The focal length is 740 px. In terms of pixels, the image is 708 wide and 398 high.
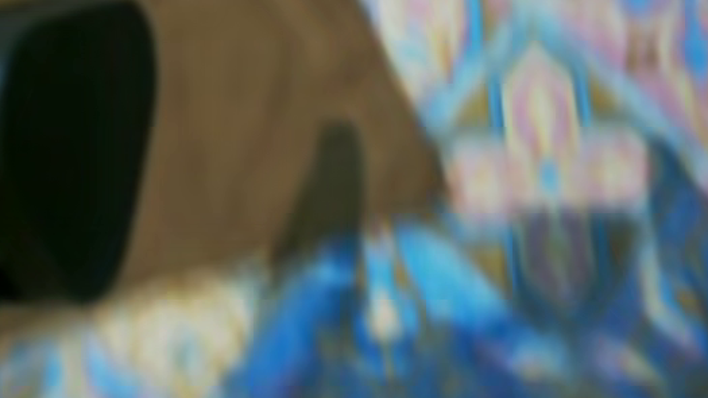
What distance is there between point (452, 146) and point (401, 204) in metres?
0.026

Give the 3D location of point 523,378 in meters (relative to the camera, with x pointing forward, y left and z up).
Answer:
(0.252, -0.057, -0.059)

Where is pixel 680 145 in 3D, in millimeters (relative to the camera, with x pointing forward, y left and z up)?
(254, -116, 19)

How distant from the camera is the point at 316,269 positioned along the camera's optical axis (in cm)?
24.6

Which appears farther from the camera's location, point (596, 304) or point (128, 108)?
point (596, 304)

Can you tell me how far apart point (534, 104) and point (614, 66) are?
0.033m

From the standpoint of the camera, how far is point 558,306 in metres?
0.252

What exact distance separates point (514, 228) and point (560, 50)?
0.064m

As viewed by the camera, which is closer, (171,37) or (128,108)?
(128,108)

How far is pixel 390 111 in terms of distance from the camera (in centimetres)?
24.5

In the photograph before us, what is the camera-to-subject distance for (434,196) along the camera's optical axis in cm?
24.7

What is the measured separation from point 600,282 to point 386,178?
82mm

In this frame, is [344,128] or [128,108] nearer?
[128,108]

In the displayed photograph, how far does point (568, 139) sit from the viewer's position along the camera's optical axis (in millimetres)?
250

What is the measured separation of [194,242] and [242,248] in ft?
0.048

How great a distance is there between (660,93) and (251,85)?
143 millimetres

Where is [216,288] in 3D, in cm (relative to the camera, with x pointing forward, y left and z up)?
(24.4, 4.2, -2.7)

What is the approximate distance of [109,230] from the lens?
0.277 feet

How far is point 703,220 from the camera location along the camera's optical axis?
255mm

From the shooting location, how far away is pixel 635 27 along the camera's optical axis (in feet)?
0.823

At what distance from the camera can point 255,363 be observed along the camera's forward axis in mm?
245
